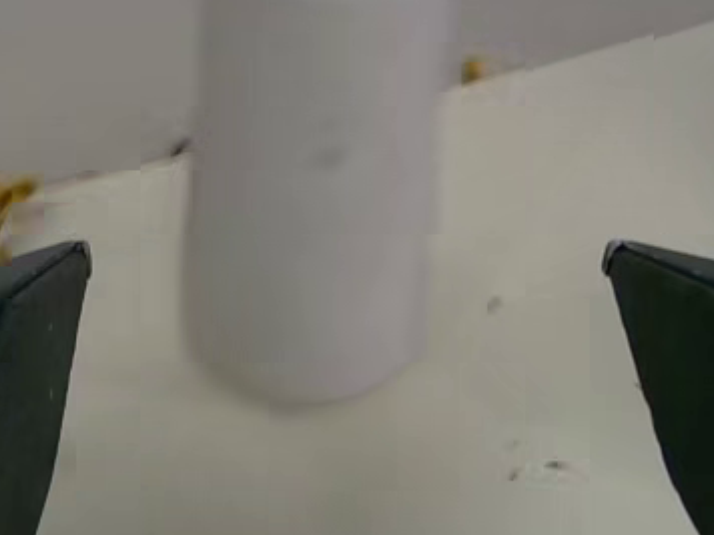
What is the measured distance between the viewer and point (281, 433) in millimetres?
255

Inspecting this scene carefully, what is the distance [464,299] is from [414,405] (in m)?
0.053

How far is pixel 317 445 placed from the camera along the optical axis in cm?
25.4

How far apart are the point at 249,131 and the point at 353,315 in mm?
73

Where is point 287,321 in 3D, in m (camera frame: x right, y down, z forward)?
(-0.020, 0.015, 0.226)

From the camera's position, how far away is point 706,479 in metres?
0.089

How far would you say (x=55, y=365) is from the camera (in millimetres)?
90

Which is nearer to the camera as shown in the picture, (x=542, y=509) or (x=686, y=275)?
(x=686, y=275)

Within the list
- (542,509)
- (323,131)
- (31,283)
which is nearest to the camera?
(31,283)

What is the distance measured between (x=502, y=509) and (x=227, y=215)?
4.81 inches

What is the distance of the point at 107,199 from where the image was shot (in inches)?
12.17

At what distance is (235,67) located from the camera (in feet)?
0.576

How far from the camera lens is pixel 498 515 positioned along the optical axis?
245 millimetres

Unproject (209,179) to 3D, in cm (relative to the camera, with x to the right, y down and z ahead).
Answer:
(-3.8, -2.3, 20.1)

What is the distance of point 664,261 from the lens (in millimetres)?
96

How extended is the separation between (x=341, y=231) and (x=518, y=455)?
0.100 metres

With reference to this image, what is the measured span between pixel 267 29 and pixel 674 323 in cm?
10.9

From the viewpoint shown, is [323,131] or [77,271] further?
[323,131]

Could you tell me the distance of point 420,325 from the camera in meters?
0.292

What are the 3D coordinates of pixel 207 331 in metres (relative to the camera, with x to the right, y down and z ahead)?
(-0.044, 0.019, 0.235)

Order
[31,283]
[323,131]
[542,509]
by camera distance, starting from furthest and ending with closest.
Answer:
[542,509]
[323,131]
[31,283]

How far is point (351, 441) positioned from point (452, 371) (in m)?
0.046
